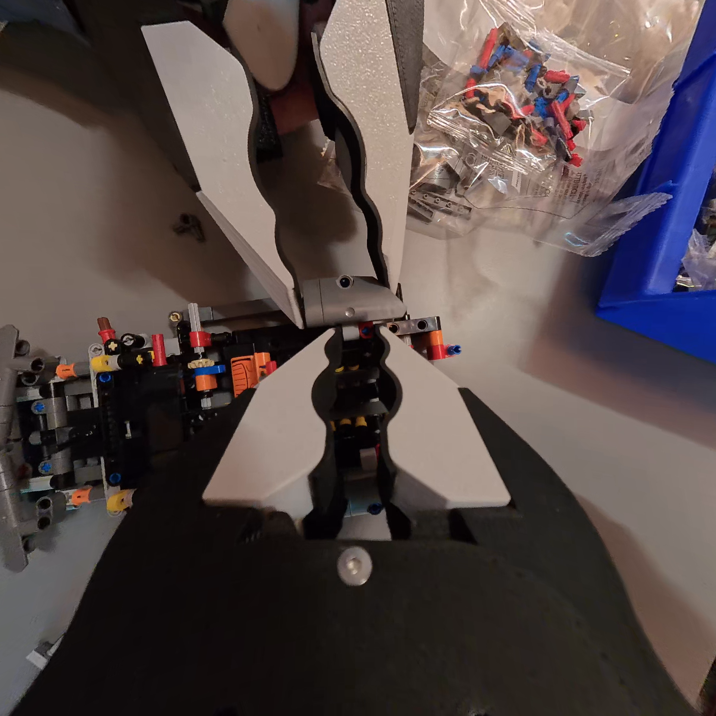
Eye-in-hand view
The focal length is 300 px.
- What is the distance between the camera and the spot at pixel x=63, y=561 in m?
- 0.173 m
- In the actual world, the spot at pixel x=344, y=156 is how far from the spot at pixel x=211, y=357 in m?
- 0.123 m
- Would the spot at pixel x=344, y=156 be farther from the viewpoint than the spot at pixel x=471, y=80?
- no
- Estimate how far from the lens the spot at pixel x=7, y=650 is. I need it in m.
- 0.170 m
